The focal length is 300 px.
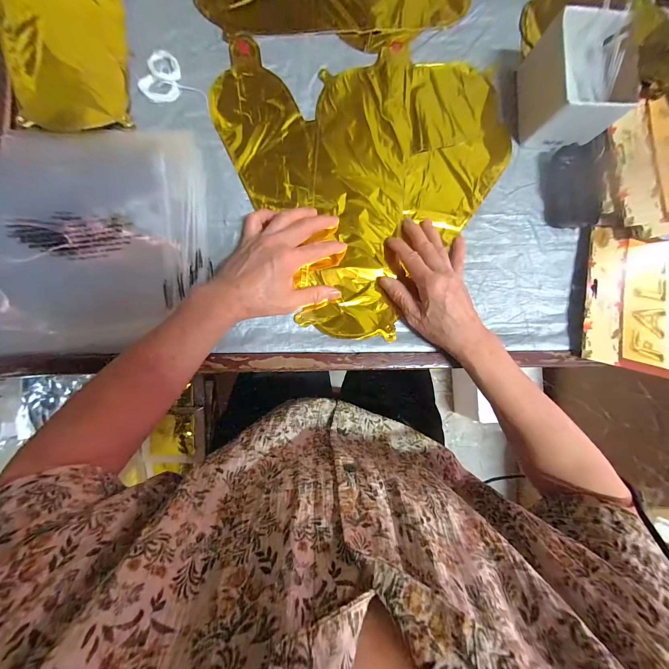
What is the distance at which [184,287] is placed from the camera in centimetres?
34.3

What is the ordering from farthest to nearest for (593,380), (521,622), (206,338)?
(593,380), (206,338), (521,622)

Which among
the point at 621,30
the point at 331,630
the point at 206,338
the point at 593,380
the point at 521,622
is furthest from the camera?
the point at 593,380

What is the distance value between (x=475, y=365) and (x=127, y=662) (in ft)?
1.139

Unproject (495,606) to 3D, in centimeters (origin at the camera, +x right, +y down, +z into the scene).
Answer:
(10.7, 18.0, 19.7)

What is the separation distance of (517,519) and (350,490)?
17.7 centimetres

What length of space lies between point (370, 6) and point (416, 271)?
0.383 metres

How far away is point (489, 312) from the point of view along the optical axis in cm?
39.7

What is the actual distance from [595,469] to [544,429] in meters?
0.062

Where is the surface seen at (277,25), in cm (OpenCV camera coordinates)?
(-7.7, -41.9, 40.1)

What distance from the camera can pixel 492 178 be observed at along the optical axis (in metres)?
0.413

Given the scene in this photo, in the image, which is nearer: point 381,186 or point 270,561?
point 270,561

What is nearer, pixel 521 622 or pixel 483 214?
pixel 521 622

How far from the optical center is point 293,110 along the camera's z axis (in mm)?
389

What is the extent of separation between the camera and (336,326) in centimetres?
37.1

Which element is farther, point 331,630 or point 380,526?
point 380,526

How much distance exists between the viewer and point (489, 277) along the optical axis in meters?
0.401

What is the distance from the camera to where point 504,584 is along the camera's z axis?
8.54 inches

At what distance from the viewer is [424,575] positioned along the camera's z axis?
20.2 cm

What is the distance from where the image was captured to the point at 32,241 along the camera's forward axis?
1.081 ft

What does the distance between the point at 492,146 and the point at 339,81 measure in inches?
9.02

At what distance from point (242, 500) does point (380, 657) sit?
0.457 feet

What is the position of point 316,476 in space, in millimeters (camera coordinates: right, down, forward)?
(-16, 131, 273)
